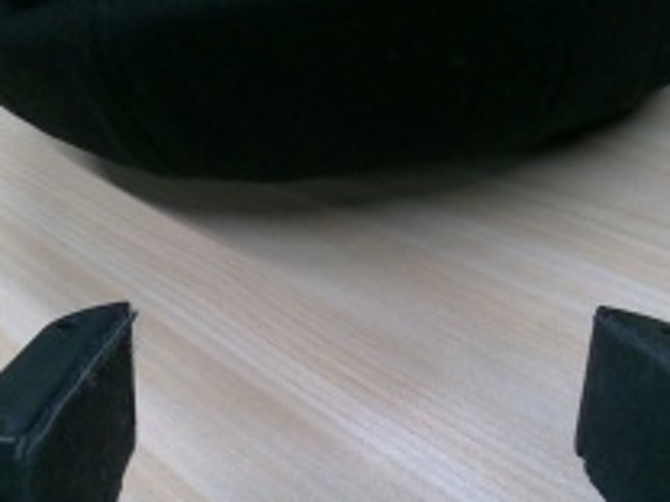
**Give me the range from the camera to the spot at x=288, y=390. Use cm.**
I'd say 16.4cm.

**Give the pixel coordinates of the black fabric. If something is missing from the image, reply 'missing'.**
x=365, y=40

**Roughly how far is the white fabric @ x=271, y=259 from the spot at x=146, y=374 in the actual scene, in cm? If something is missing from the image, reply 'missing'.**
missing

